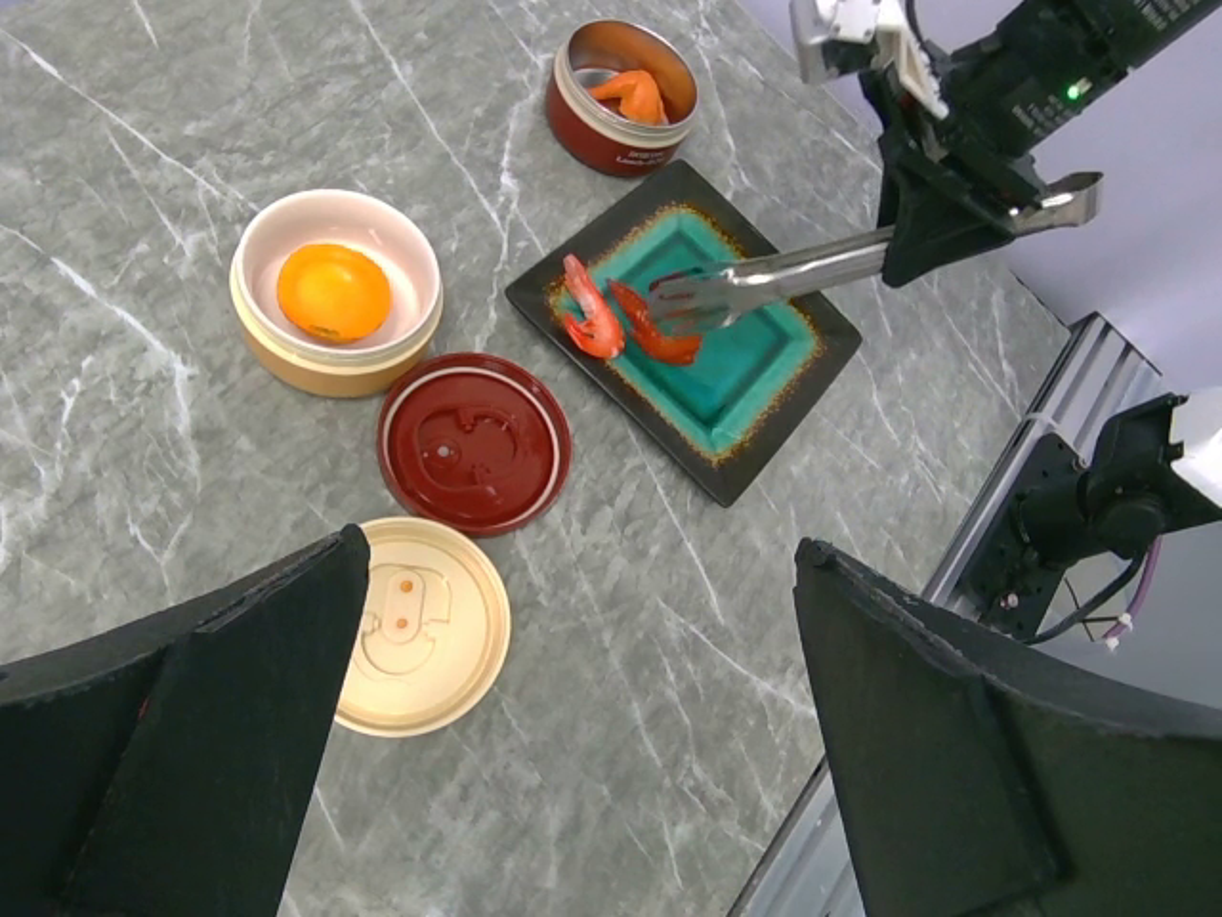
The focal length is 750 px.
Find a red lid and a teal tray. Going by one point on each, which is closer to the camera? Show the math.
Red lid: at (472, 434), depth ≈ 46.7 cm
Teal tray: at (722, 411), depth ≈ 53.3 cm
Depths: 46.7 < 53.3
Closer to the camera: red lid
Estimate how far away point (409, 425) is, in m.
0.453
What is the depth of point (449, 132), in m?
0.552
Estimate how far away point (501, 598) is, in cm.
42.2
